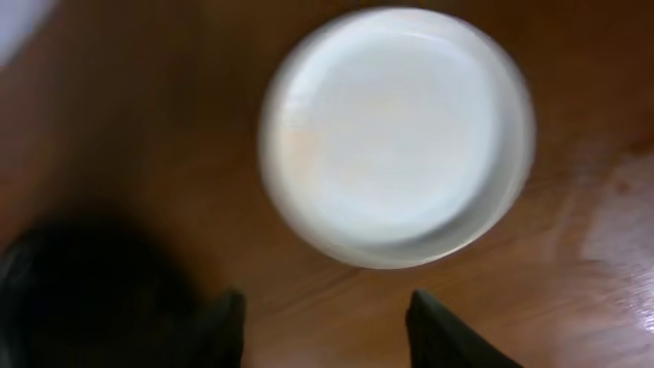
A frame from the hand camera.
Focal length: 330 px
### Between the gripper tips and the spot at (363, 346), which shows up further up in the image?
the gripper tips

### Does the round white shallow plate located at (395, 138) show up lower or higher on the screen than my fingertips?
higher

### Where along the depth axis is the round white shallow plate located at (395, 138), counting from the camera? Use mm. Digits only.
265

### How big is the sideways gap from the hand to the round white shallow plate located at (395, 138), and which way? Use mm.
right by 56

